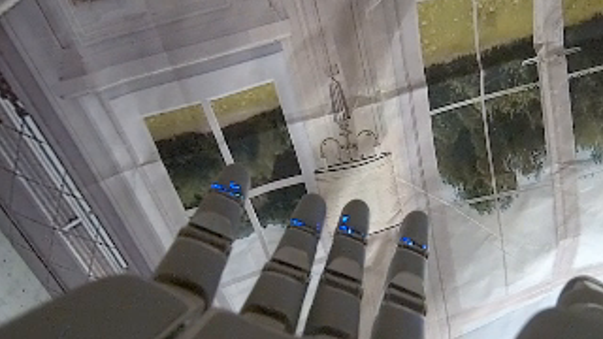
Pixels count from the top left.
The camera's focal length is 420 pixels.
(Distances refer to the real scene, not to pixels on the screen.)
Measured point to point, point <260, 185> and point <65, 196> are 233 millimetres apart.
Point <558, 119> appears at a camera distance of 540 millimetres.
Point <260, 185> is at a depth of 608 millimetres.
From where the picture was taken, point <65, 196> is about 583 millimetres away.
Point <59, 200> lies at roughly 582 millimetres from the camera.
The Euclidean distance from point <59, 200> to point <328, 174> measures 332 millimetres.
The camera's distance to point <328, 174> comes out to 591 millimetres.
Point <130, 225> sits 614 millimetres from the camera.
